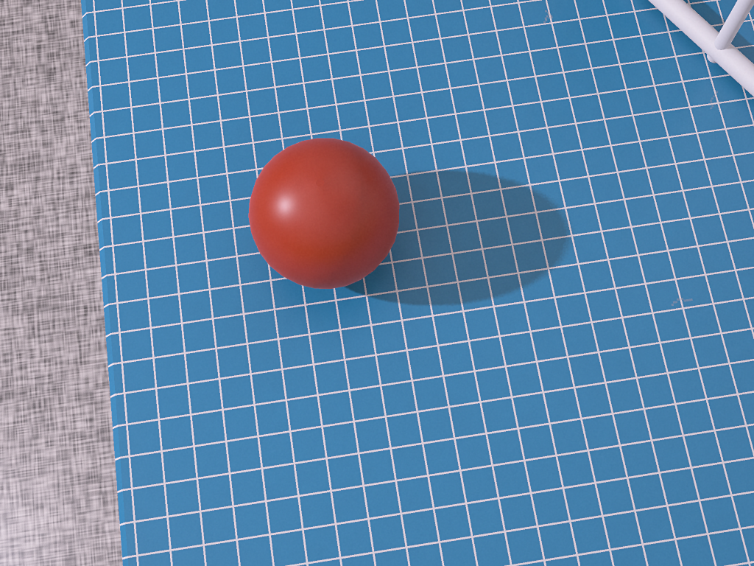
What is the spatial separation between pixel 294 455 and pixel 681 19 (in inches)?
7.21

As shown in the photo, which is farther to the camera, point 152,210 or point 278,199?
point 152,210

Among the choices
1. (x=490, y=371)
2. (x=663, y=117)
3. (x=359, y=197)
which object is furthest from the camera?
(x=663, y=117)

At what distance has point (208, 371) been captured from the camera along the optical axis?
0.301 m

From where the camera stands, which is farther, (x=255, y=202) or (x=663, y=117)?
(x=663, y=117)

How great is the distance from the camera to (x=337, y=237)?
10.79 inches

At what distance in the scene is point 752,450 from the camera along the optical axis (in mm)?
293

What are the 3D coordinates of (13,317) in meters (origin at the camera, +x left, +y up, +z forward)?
(0.423, -0.040, 1.201)

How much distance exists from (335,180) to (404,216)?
0.155ft

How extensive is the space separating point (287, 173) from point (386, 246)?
34 mm

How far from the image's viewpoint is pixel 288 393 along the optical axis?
299 mm

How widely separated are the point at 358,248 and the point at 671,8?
0.450ft

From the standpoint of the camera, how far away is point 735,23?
311 millimetres

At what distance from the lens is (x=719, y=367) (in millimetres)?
301

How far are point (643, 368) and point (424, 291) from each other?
6.8 cm

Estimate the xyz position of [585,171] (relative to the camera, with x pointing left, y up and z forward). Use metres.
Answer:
(-0.065, 0.035, 0.321)

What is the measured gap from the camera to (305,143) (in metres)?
0.284

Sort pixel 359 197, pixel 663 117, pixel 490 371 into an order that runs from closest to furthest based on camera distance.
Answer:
1. pixel 359 197
2. pixel 490 371
3. pixel 663 117

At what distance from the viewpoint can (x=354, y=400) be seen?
0.978 ft

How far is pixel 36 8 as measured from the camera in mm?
1332

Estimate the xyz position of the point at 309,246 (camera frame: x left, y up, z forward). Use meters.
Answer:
(0.018, 0.010, 0.275)

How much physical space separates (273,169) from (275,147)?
0.147 feet
